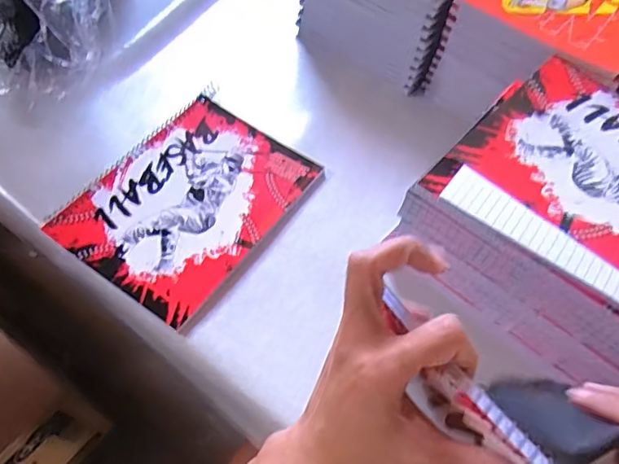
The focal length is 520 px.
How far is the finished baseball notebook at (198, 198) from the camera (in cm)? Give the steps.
Opposite edges: (251, 125), (106, 279)
True size ≈ 18.6 cm
Size in the image = √((251 - 106)² + (279 - 125)²) = 212 px
Depth = focal length × true size / size in the image = 520 × 18.6 / 212 = 45.6 cm
